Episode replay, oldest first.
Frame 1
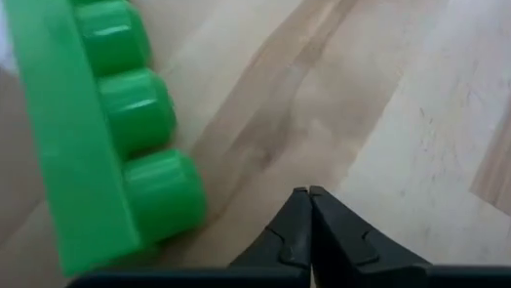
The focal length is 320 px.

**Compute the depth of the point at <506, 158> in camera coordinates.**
0.133 metres.

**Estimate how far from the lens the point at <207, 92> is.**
0.147 metres.

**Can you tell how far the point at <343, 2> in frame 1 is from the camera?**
0.162 metres.

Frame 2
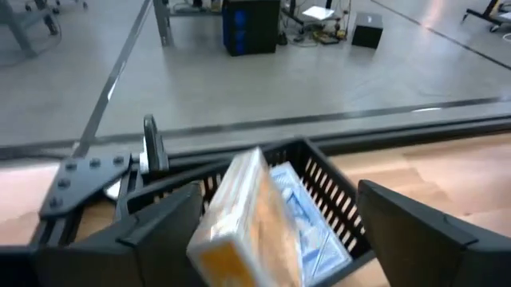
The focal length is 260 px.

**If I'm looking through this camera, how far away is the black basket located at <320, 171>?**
0.227 metres.

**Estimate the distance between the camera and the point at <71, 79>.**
2.086 metres.

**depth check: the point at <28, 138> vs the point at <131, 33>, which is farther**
The point at <131, 33>.

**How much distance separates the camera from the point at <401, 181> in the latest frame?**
0.272 metres.

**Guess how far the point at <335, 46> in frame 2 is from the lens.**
2.885 metres.

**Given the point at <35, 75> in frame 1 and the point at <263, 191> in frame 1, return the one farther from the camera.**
The point at <263, 191> in frame 1.

